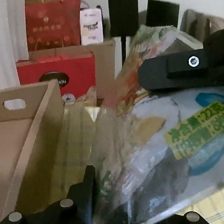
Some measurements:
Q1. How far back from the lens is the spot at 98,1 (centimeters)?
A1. About 87.6 cm from the camera.

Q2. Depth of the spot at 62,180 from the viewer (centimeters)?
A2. Close to 25.1 cm.

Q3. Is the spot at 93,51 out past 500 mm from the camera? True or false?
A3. true

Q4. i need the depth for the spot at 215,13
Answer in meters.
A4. 0.935 m.

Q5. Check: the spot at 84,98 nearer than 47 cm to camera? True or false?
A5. false

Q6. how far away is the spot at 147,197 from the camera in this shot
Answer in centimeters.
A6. Depth: 6.4 cm.

